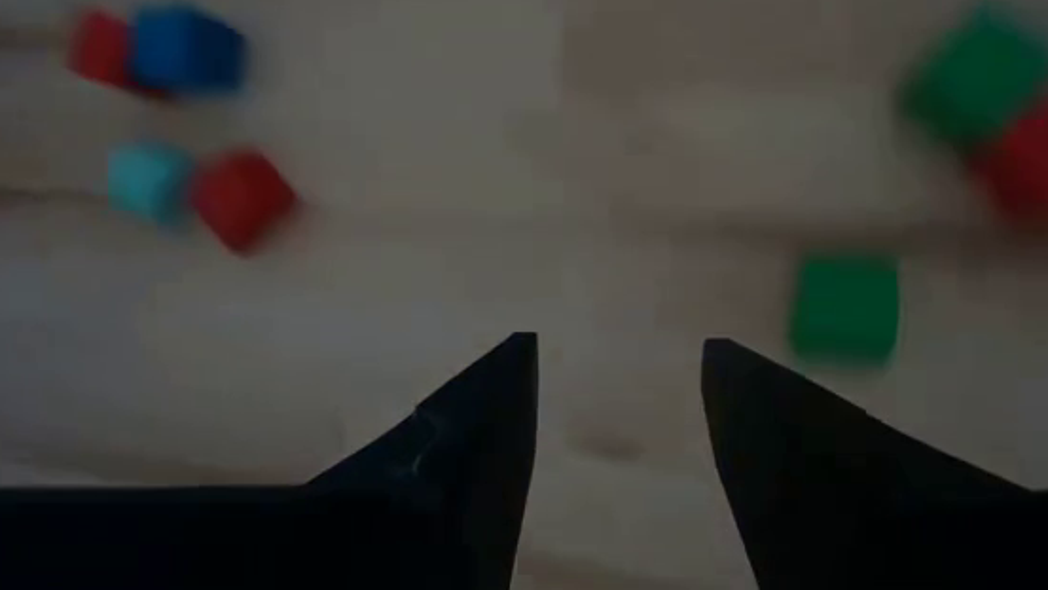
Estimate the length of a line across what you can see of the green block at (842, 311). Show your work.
Physical span ≈ 3.3 cm
Opposite edges: (791, 311), (899, 311)
Apparent span = 899 - 791 = 108 px
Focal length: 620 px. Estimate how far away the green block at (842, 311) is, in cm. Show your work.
Distance from the camera = focal length * physical span / apparent span = 620 * 3.3 / 108 = 18.9 cm
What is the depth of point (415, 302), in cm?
26.1
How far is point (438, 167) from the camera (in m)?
0.26
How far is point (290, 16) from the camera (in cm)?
27.7
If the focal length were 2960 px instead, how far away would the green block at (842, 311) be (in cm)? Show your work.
Distance from the camera = focal length * physical span / apparent span = 2960 * 3.3 / 108 = 90.4 cm
